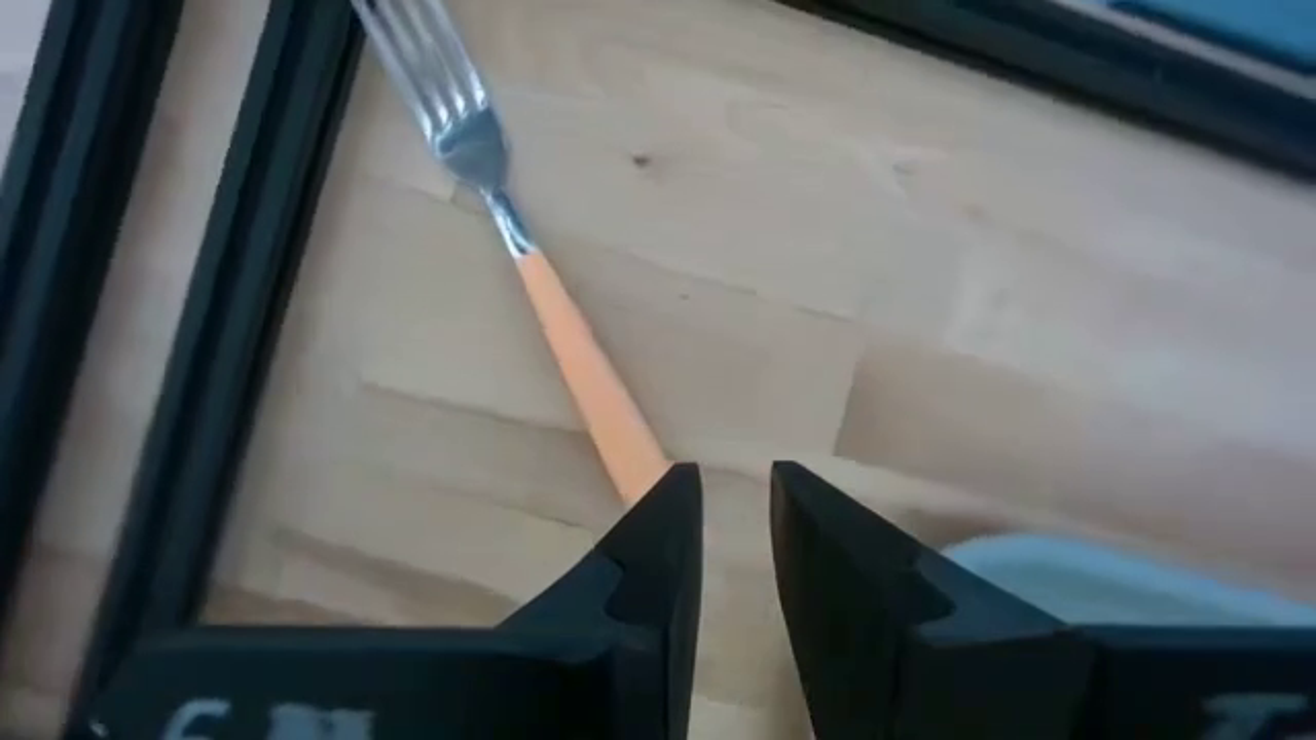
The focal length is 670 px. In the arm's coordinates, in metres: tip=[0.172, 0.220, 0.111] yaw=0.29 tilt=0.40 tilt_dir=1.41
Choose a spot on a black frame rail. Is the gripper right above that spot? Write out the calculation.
Black frame rail: pixel (107, 40)
Spot straight below the gripper: (630, 436)
Offset right in the image: about -0.152 m
Offset up in the image: about 0.116 m
Image right, in the arm's axes = (cos(yaw), sin(yaw)) = (cos(0.29), sin(0.29)) = (0.958, 0.286)
Image up, in the arm's axes = (-sin(yaw), cos(yaw)) = (-0.286, 0.958)
Move = offset right * image right + offset up * image up = -0.152 * (0.958, 0.286) + 0.116 * (-0.286, 0.958) = (-0.179, 0.068) m
Target = tip + move = (0.172, 0.220) + (-0.179, 0.068) = (-0.007, 0.288) m
Length of the move = sqrt((-0.179)^2 + 0.068^2) = 0.191 m
Lined up (within 0.02 m)? 0.191 >= 0.02, so no
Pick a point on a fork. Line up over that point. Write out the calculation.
Fork: pixel (414, 33)
Spot straight below the gripper: (630, 436)
Offset right in the image: about -0.071 m
Offset up in the image: about 0.131 m
Image right, in the arm's axes = (cos(yaw), sin(yaw)) = (cos(0.29), sin(0.29)) = (0.958, 0.286)
Image up, in the arm's axes = (-sin(yaw), cos(yaw)) = (-0.286, 0.958)
Move = offset right * image right + offset up * image up = -0.071 * (0.958, 0.286) + 0.131 * (-0.286, 0.958) = (-0.105, 0.105) m
Target = tip + move = (0.172, 0.220) + (-0.105, 0.105) = (0.067, 0.325) m
Length of the move = sqrt((-0.105)^2 + 0.105^2) = 0.148 m
Lined up before moving (within 0.02 m)? 0.148 >= 0.02, so no
